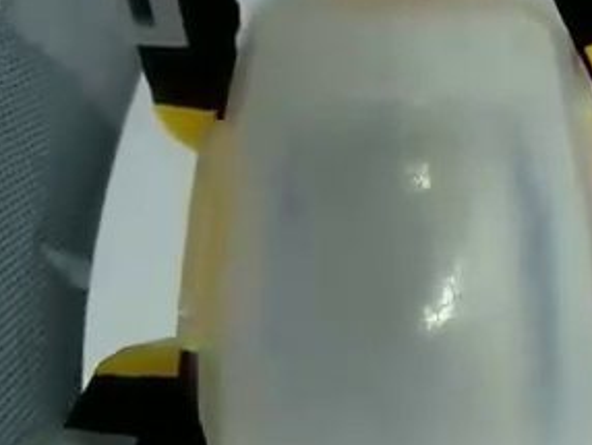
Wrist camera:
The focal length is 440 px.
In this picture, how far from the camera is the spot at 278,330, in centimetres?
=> 14.8 centimetres
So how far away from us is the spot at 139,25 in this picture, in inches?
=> 3.4 inches
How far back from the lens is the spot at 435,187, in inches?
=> 5.9 inches
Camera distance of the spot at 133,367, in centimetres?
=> 9.5 centimetres
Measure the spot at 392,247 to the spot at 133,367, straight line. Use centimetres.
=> 9.5 centimetres
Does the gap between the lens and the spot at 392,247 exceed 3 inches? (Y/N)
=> Y
